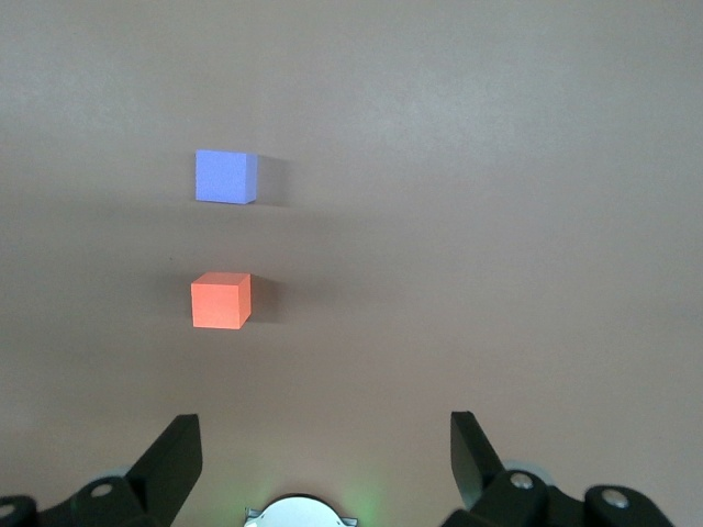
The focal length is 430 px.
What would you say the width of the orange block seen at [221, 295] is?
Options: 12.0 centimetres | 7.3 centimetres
7.3 centimetres
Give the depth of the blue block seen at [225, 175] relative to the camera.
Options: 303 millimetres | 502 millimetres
502 millimetres
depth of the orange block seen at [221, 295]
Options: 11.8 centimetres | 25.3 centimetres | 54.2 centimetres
54.2 centimetres
